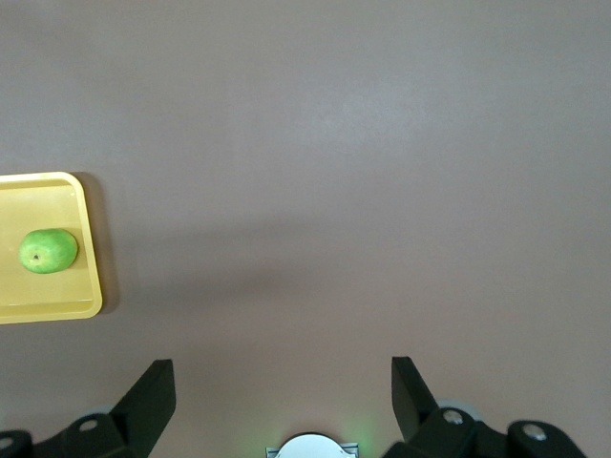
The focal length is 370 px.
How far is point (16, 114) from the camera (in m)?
0.629
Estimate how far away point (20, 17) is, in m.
0.601
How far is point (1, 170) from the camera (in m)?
0.647
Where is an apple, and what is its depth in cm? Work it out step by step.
Location: (48, 250)
Endpoints: (48, 229), (48, 273)
Size in the image = 273 - 229 = 44 px
Actual size ≈ 7.4 cm
Depth = focal length * actual size / size in the image = 370 * 7.4 / 44 = 62.2 cm
